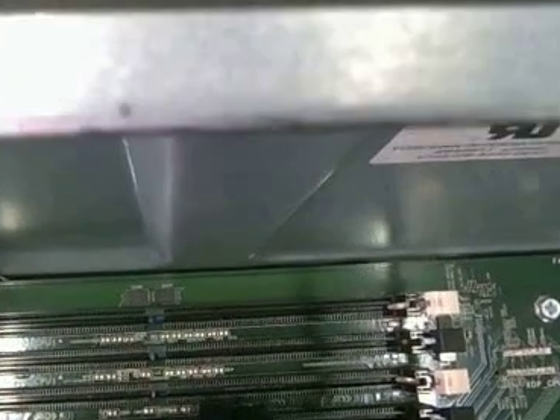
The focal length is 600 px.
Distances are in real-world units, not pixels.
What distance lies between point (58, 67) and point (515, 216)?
0.404 ft

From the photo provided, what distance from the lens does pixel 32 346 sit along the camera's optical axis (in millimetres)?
165

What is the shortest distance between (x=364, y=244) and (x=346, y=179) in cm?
7.0

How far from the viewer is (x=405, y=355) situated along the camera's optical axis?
0.588 feet

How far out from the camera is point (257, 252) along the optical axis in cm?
15.7

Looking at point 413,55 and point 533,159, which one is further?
point 533,159

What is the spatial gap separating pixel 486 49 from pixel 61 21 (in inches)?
0.90

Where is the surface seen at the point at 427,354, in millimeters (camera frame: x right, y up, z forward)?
(40, -40, 174)

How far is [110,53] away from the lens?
0.030m

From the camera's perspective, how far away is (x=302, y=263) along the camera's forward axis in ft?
0.600

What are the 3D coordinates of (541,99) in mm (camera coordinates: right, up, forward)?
(14, 6, 34)

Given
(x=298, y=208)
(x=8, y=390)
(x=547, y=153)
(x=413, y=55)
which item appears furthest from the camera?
(x=8, y=390)

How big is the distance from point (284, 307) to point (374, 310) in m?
0.027

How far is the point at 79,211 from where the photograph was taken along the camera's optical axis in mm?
114

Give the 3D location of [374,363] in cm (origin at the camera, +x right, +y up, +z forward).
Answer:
(2.7, -4.5, 18.1)

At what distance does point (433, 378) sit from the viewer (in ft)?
0.558

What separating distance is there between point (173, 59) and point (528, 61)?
19mm

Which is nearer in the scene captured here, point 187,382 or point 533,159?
point 533,159

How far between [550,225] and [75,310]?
5.03 inches

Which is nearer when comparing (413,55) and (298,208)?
(413,55)

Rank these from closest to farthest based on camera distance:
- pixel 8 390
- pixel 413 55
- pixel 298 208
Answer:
1. pixel 413 55
2. pixel 298 208
3. pixel 8 390

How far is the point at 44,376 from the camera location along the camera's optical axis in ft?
0.539

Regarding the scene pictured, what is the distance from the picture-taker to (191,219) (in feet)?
0.386
